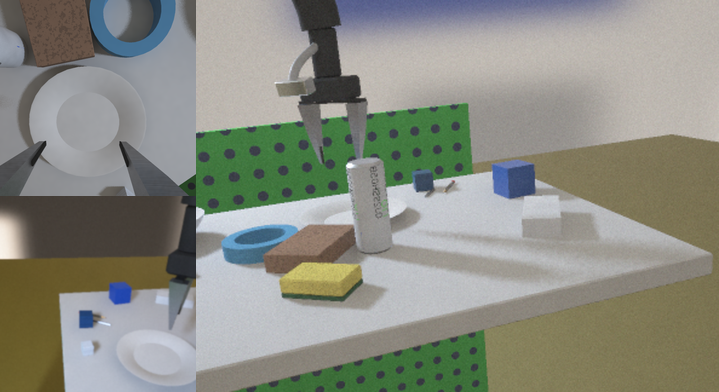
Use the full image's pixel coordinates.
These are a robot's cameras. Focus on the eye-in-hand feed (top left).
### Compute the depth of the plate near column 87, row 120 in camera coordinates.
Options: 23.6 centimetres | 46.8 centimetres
23.6 centimetres

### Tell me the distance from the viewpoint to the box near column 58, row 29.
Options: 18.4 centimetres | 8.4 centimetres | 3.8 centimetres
18.4 centimetres

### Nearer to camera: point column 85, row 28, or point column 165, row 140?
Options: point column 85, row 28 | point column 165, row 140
point column 85, row 28

